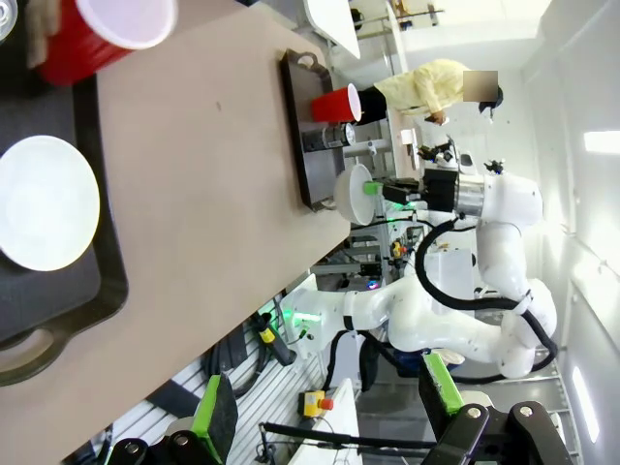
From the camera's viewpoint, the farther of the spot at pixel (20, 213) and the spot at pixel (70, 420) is the spot at pixel (70, 420).
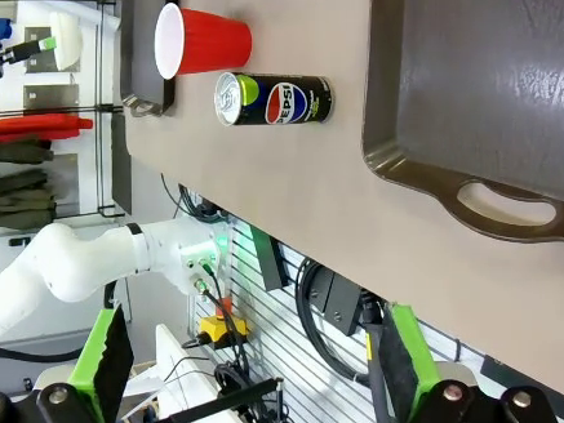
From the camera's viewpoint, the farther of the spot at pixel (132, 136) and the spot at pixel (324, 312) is the spot at pixel (132, 136).
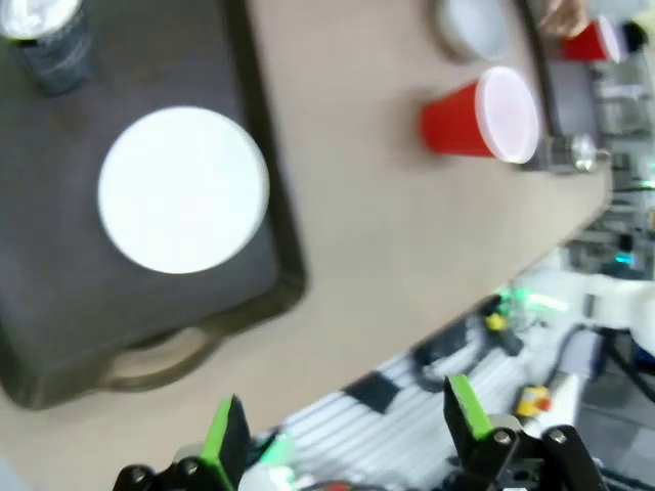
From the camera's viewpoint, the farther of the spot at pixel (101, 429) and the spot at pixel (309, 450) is the spot at pixel (309, 450).
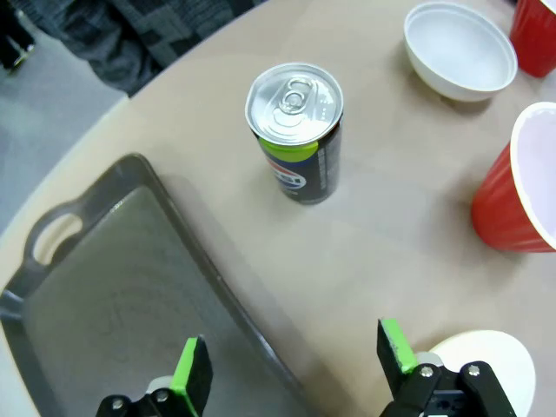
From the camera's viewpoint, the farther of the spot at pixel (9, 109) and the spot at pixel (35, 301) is the spot at pixel (9, 109).
